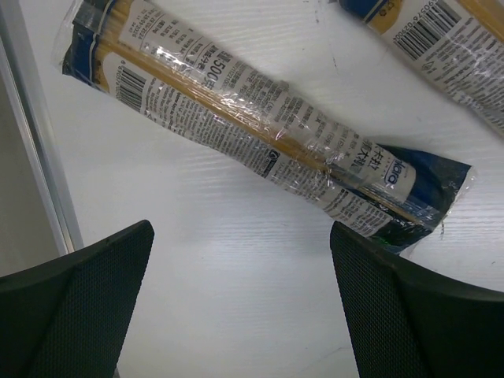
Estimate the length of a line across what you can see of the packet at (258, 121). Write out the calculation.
True size ≈ 27.6 cm
Endpoints: (63, 21), (444, 216)
Apparent size = √((444 - 63)² + (216 - 21)²) = 428 px
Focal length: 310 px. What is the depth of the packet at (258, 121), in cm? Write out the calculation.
Depth = focal length × true size / apparent size = 310 × 27.6 / 428 = 20.0 cm
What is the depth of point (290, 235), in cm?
25.0
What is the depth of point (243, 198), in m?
0.25
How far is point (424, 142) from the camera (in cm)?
21.9
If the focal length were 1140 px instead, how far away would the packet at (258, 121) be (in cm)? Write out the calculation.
Depth = focal length × true size / apparent size = 1140 × 27.6 / 428 = 73.5 cm
